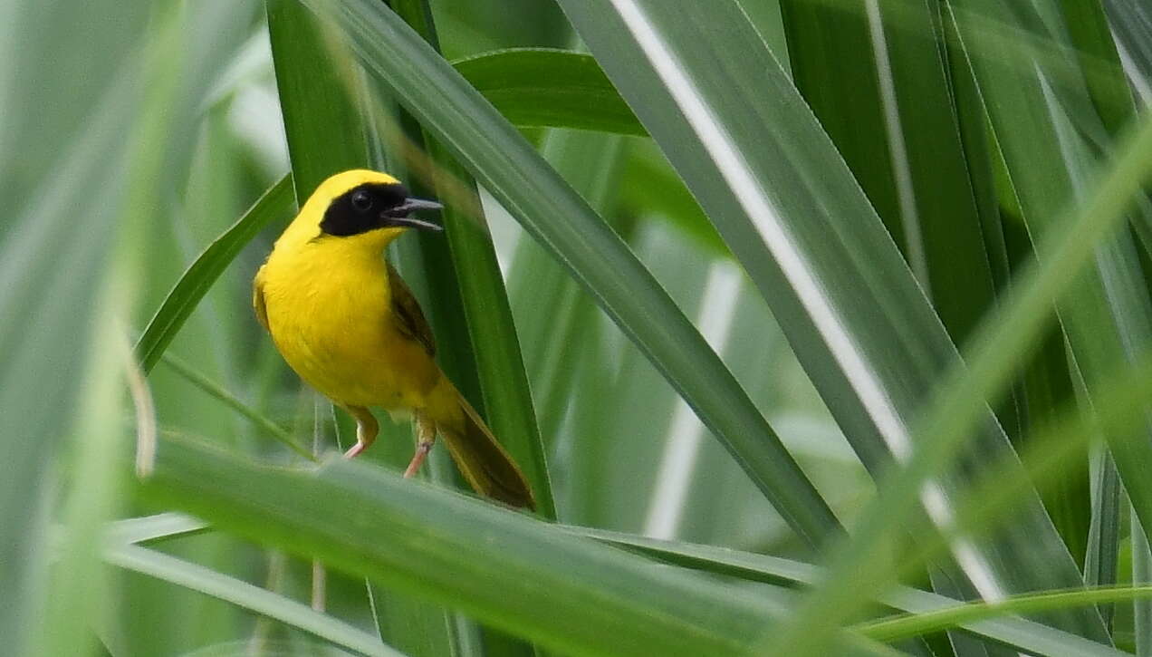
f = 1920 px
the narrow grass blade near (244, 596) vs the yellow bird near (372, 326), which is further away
The yellow bird.

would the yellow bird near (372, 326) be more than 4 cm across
Yes.

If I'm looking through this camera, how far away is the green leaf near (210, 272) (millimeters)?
About 486 mm.

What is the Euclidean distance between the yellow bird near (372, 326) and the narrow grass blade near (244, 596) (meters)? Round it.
About 0.12 m.

